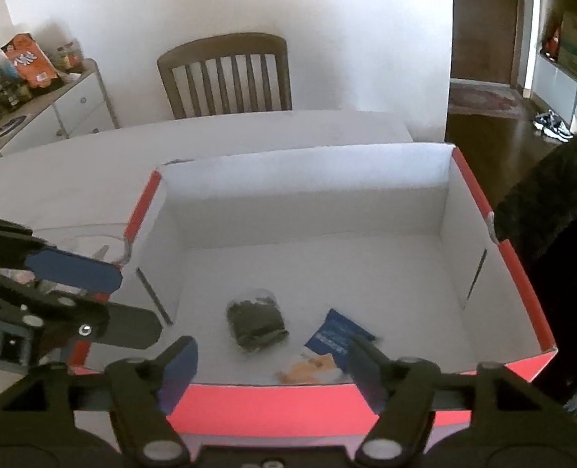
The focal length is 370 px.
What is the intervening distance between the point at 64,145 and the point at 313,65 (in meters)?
0.839

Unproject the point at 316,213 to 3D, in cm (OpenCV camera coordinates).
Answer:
(2.7, -2.0, 35.8)

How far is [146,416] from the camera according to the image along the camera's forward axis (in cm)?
6.2

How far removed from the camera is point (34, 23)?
1.033 metres

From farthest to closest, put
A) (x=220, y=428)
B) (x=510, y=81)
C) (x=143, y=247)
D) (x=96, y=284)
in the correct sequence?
(x=510, y=81)
(x=143, y=247)
(x=220, y=428)
(x=96, y=284)

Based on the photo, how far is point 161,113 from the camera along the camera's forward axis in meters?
1.335

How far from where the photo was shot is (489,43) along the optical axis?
7.595ft

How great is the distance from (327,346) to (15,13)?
64.97 inches

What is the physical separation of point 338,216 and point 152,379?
0.290m

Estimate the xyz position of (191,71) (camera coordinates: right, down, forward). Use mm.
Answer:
(-335, -578, 1190)

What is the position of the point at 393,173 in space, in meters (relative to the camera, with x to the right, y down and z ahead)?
(0.095, -0.055, 0.326)

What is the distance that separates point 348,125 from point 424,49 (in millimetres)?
773

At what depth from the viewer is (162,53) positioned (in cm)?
116.5

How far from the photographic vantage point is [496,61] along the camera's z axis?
2400mm

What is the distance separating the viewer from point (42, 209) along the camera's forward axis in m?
0.516

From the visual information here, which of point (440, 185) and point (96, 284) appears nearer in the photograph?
point (96, 284)

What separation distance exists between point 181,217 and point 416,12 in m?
1.084

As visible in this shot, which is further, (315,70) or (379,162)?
(315,70)

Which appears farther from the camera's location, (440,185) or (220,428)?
(440,185)

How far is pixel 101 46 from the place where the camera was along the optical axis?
1135mm

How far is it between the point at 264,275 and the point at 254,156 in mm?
114

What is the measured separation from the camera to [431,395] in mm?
73

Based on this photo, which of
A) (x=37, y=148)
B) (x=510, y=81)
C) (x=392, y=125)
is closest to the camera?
(x=392, y=125)
